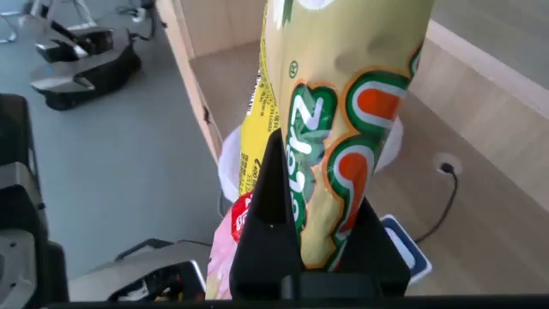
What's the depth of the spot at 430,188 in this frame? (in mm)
503 millimeters
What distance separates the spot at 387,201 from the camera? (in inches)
19.6 inches
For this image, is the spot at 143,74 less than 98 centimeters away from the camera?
no
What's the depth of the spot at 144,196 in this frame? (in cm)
136.2 centimeters
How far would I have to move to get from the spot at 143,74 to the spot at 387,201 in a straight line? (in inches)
75.5 inches
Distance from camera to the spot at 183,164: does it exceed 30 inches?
yes
